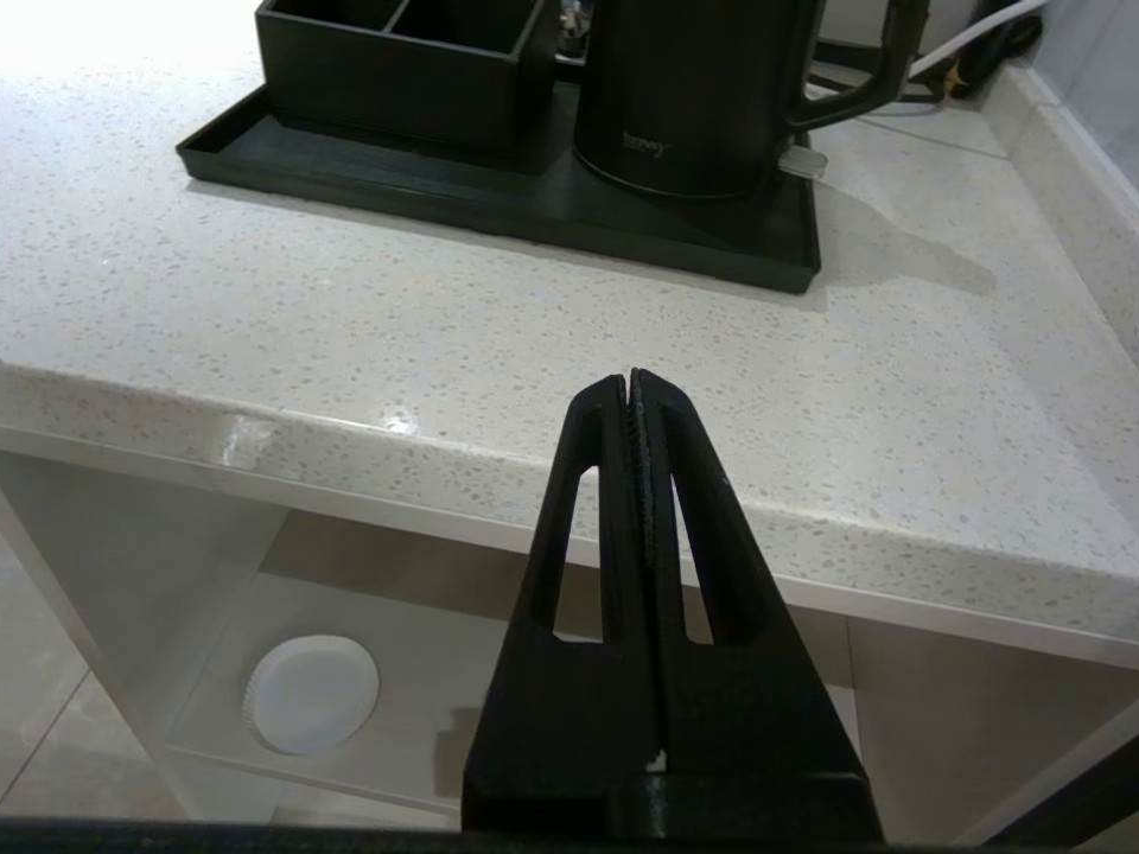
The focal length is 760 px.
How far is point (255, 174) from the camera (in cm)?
40.5
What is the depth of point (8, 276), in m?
0.334
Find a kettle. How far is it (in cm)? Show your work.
Location: (698, 108)
Edge pixels: (580, 99), (892, 99)
Span in the image = 892 - 580 = 312 px
Physical span ≈ 17.8 cm
Distance = focal length · physical span / span in the image = 760 · 17.8 / 312 = 43.4 cm
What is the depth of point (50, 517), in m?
0.413
